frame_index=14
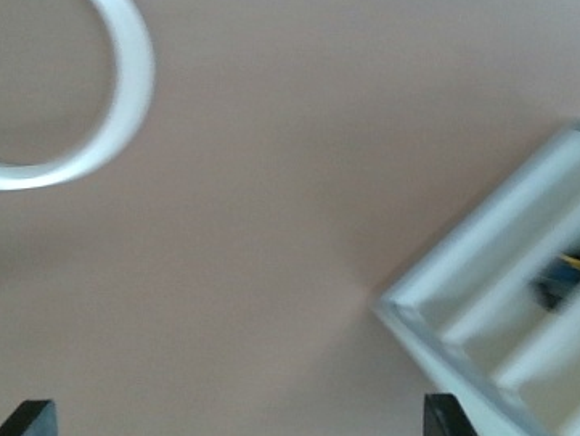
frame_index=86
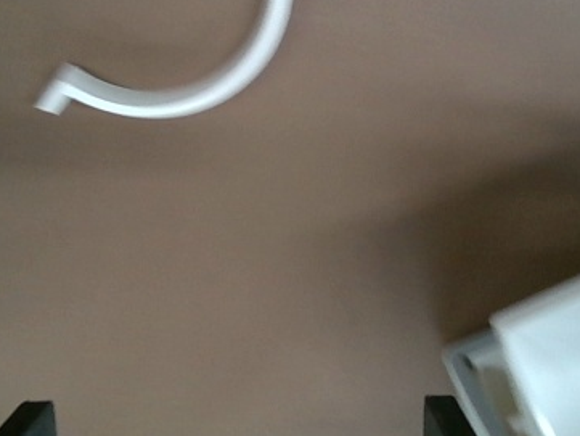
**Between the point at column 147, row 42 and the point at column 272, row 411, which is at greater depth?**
the point at column 272, row 411

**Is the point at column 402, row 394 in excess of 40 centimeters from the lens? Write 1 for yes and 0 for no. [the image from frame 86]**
1

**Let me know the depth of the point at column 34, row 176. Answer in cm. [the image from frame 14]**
43.6 centimeters

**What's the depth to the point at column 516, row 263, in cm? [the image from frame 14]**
56.4 centimeters

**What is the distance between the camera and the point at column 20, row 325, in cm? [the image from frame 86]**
46.4 centimeters

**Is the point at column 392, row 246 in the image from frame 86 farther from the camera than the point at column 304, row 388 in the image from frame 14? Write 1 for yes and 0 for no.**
0

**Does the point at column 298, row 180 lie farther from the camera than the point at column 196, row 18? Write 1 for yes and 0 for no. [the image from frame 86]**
1

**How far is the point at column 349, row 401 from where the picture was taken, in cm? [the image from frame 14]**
64.8 centimeters

